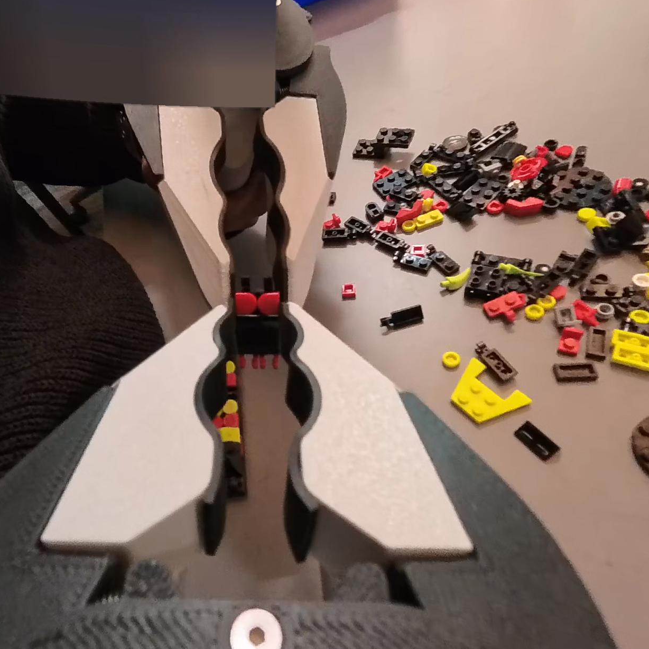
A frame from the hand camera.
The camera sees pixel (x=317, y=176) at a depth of 0.177 m.
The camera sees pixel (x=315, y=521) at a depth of 0.070 m.
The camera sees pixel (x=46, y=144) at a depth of 0.285 m.
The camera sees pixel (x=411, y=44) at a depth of 0.398 m.
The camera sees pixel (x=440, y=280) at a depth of 0.257 m.
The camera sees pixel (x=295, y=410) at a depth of 0.112 m.
